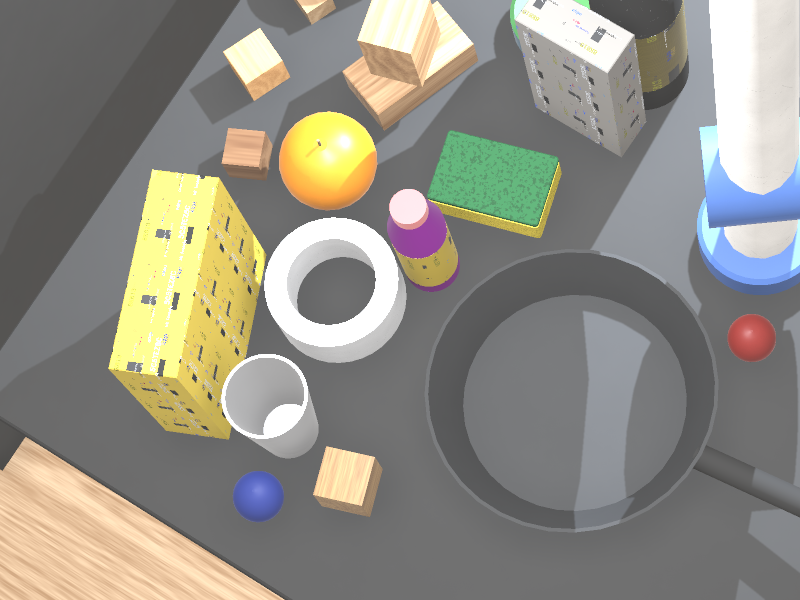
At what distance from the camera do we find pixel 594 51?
1919 mm

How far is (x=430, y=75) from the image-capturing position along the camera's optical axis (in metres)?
2.096

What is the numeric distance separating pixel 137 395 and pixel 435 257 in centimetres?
26.8

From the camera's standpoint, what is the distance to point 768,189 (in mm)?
1861

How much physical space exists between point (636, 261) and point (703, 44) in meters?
0.205

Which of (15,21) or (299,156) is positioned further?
(15,21)

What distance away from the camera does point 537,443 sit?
2018 millimetres

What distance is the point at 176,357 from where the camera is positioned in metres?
1.886

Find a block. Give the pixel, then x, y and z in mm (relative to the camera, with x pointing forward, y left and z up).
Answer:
(348, 481), at (1992, 42, -148)

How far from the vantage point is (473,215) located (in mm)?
2071

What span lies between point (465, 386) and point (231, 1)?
818 millimetres

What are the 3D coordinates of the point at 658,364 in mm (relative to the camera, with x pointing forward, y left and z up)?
(2023, -215, -54)

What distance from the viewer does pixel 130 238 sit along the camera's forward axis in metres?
2.131

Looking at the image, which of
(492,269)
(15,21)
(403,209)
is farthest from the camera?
(15,21)

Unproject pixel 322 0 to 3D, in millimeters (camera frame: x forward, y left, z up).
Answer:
(2148, 68, 264)

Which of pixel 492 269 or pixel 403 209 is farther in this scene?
pixel 492 269

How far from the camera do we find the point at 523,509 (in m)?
1.983

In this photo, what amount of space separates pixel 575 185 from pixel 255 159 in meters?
0.276
